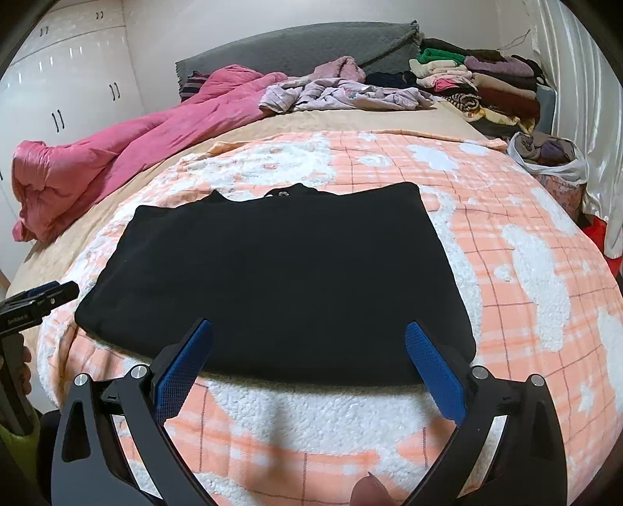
Along the camera's viewing axis, the pink duvet at column 128, row 144 is 71.6 centimetres out.
From where the picture was taken, the surface at column 337, row 131 is about 58.0 centimetres away.
Of the pair the surface at column 249, row 134 and the surface at column 203, row 311, the one farther out is the surface at column 249, row 134.
By my estimate, the surface at column 360, row 243 is 23.1 centimetres from the camera.
The depth at the surface at column 316, row 340 is 17.1 centimetres.
The surface at column 188, row 72 sits 152.0 centimetres from the camera.
The range from the camera to the surface at column 330, row 332 is 17.4 centimetres.
